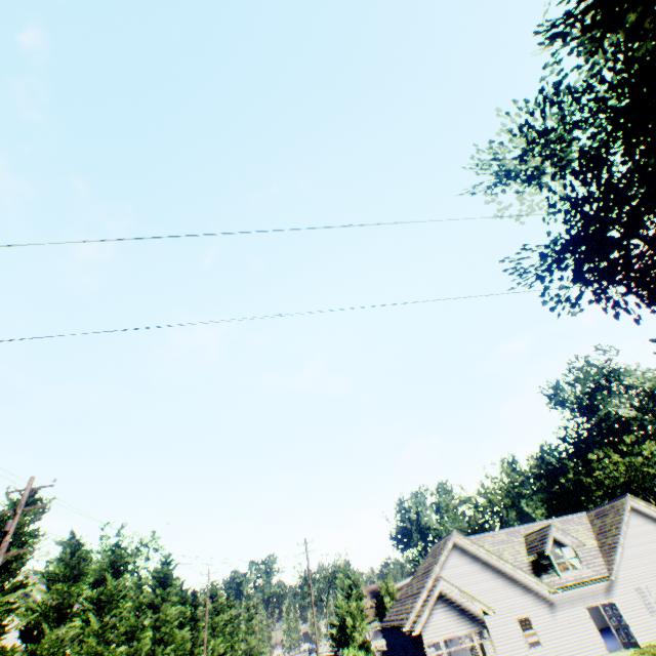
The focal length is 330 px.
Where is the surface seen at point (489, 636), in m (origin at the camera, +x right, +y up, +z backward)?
(9.80, -18.69, -19.91)

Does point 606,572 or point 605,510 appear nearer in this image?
point 606,572

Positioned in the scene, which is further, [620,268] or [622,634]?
[622,634]

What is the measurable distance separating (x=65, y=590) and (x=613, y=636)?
124ft

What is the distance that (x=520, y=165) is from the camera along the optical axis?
8.27 meters

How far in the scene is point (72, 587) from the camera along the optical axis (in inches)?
742

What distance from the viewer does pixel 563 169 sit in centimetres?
720

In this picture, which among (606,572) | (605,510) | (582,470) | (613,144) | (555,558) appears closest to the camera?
(613,144)

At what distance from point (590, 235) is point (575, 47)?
152 inches

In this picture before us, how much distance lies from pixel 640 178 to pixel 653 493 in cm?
7779

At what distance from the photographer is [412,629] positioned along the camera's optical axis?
1992 cm

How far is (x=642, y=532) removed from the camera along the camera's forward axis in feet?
82.0

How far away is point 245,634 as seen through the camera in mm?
70688

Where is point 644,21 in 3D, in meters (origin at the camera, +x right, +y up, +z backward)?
(3.66, 3.55, -3.79)

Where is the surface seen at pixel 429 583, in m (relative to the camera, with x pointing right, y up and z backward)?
(6.87, -17.24, -22.11)

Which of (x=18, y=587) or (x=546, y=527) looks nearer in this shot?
(x=18, y=587)

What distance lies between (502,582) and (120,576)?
90.1 ft

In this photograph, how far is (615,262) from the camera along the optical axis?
6.02m

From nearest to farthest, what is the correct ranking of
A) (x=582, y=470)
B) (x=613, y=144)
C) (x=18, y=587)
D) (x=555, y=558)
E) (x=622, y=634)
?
(x=613, y=144) < (x=18, y=587) < (x=622, y=634) < (x=555, y=558) < (x=582, y=470)

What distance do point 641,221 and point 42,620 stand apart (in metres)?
29.3

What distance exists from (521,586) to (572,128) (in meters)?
28.1

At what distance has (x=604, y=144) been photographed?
6871 millimetres

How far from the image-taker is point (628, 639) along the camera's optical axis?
2039 cm
